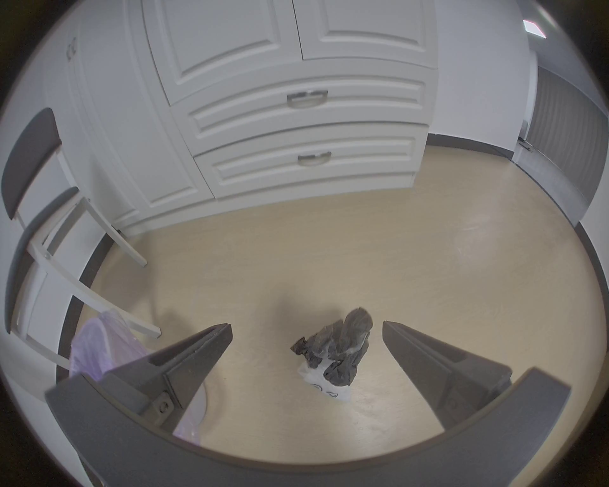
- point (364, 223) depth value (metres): 0.503
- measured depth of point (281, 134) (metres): 0.431
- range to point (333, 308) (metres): 0.353
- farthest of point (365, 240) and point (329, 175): point (329, 175)
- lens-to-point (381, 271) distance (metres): 0.391
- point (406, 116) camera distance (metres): 0.374
